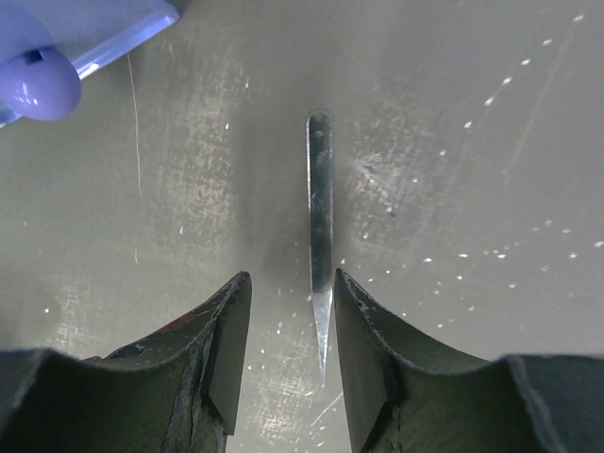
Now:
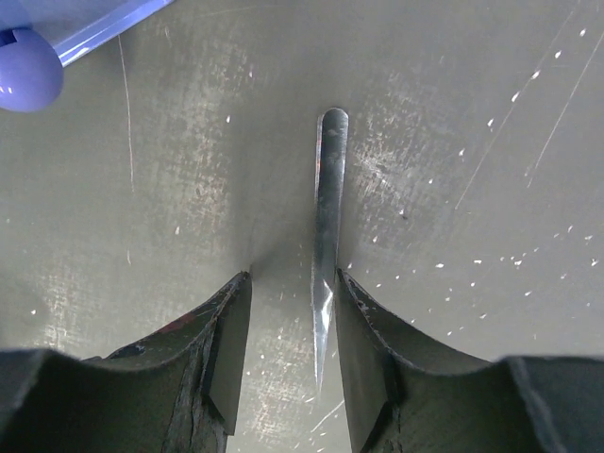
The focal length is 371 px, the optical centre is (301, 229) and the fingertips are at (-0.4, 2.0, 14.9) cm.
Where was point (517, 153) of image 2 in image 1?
[495, 152]
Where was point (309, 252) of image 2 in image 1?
[304, 249]
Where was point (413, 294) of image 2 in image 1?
[404, 288]
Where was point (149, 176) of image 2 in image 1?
[155, 180]
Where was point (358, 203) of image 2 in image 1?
[348, 202]
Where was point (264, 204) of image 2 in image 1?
[261, 204]
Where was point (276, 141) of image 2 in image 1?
[271, 145]
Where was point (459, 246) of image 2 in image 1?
[445, 241]
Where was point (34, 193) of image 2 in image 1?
[49, 198]
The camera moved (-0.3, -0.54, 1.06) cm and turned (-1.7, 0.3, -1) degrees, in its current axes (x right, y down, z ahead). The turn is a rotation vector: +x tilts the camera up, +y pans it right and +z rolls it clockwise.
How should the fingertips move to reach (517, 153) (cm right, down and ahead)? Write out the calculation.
Same point in image 1: (495, 152)
Lens distortion: small
Without the rotation = (495, 152) rotated by (1.7, -0.3, 1) degrees = (495, 144)
Disparity in x = 495 − 517 = -22 px
Pixels from centre = 495 − 301 = 194 px
Depth = (focal length × move right − pixels from centre × move ahead) / disparity = (371 × (-0.3) − 194 × 1.06) / (-22) = (-111.3 − 205.64) / (-22) = -316.94 / (-22) = 14.4 cm
Right of the camera = (x − centre x) × depth / focal length = (517 − 301) × 14.4 / 371 = 8.4 cm
Down from the camera = (y − centre y) × depth / focal length = (153 − 229) × 14.4 / 371 = -2.9 cm
Offset = (right, down, depth) − fingertips = (8.4, -2.9, 14.4) − (-0.4, 2.0, 14.9) = (8.8, -4.9, -0.5) cm
Between the fingers? no
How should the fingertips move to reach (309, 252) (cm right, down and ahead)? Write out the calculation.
Same point in image 1: (304, 249)
Lens distortion: small
Without the rotation = (304, 249) rotated by (1.7, -0.3, 1) degrees = (302, 238)
Disparity in y = 238 − 252 = -14 px
Pixels from centre = 238 − 229 = 9 px
Depth = (focal length × move down − pixels from centre × move ahead) / disparity = (371 × (-0.54) − 9 × 1.06) / (-14) = (-200.34 − 9.54) / (-14) = -209.88 / (-14) = 15.0 cm
Right of the camera = (x − centre x) × depth / focal length = (309 − 301) × 15.0 / 371 = 0.3 cm
Down from the camera = (y − centre y) × depth / focal length = (252 − 229) × 15.0 / 371 = 0.9 cm
Offset = (right, down, depth) − fingertips = (0.3, 0.9, 15.0) − (-0.4, 2.0, 14.9) = (0.7, -1.1, 0.1) cm
Between the fingers? maybe
